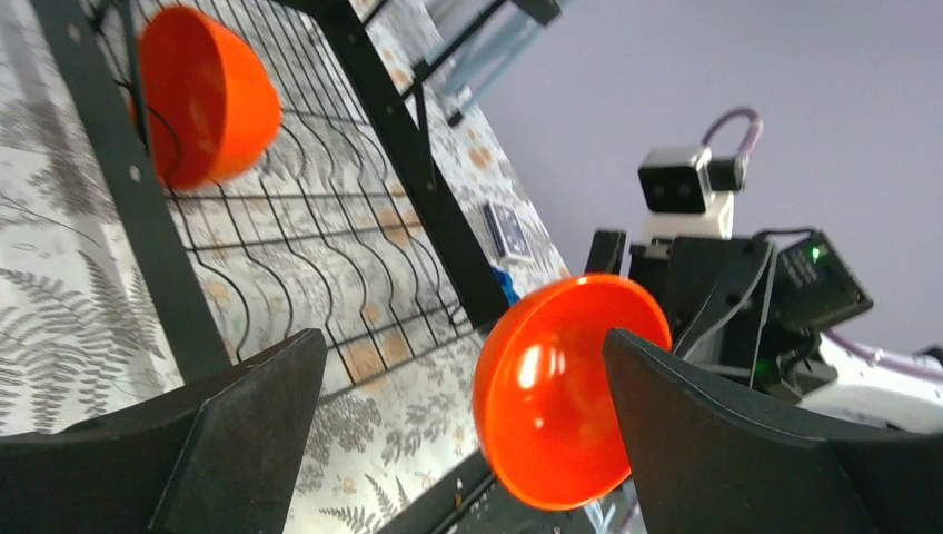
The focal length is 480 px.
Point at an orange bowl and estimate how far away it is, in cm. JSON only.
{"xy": [542, 401], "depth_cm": 25.1}
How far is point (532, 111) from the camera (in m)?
0.842
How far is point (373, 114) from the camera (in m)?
0.522
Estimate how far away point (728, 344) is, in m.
0.273
